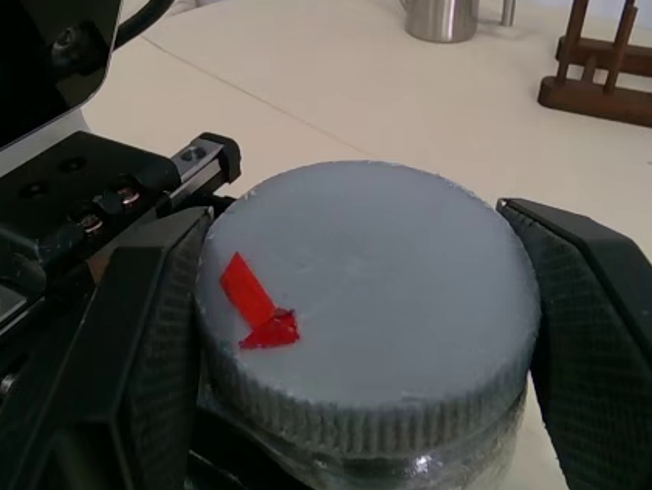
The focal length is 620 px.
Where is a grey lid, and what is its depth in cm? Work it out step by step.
Pixel: (404, 278)
Endpoints: (199, 309), (538, 309)
Apparent size = 538 - 199 = 339 px
Real size: about 4.6 cm
Distance from the camera = focal length * real size / apparent size = 620 * 4.6 / 339 = 8.4 cm
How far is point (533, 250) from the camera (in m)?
0.09
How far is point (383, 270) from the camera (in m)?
0.09
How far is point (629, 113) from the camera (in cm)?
49.5
